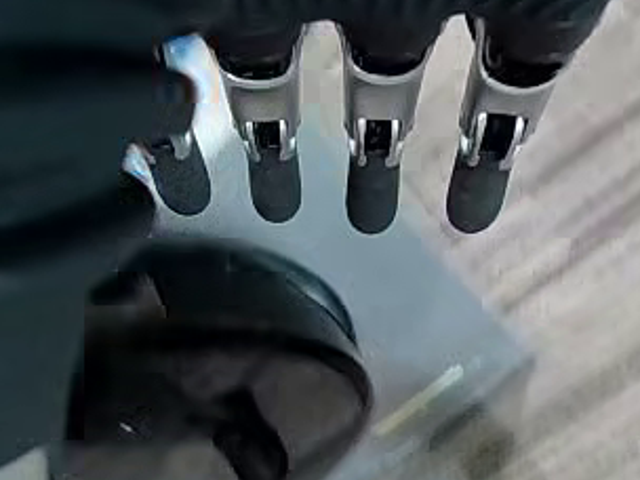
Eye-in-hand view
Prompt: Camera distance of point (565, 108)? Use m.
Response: roughly 0.671 meters

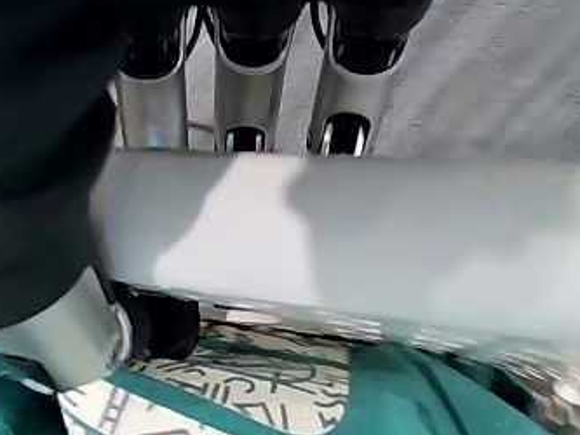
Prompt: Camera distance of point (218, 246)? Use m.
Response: roughly 0.087 meters

